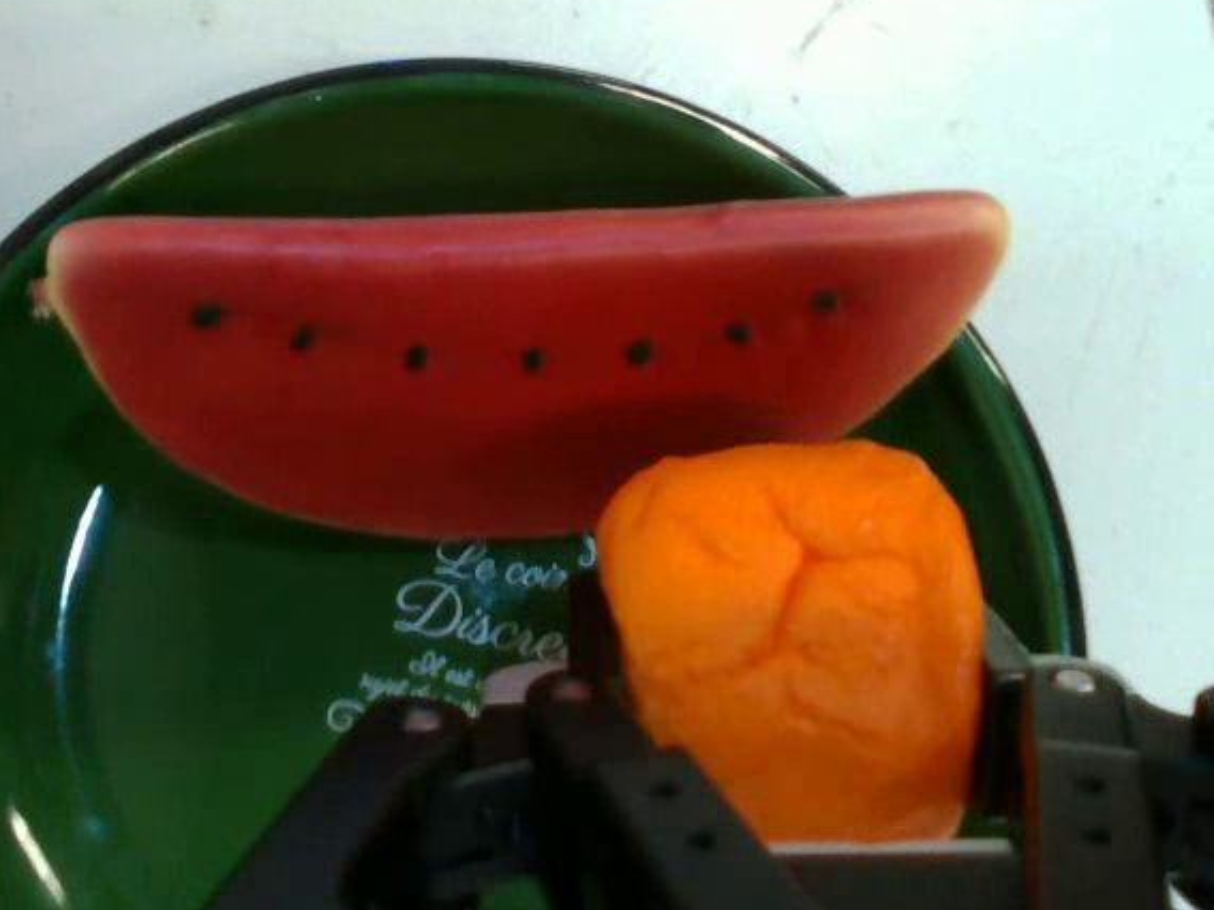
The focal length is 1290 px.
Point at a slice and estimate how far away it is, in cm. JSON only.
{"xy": [506, 362], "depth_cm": 21.3}
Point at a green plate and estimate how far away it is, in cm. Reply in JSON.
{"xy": [101, 630], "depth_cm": 25.5}
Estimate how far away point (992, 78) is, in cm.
30.5
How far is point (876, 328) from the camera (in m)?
0.217
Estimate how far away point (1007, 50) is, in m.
0.308
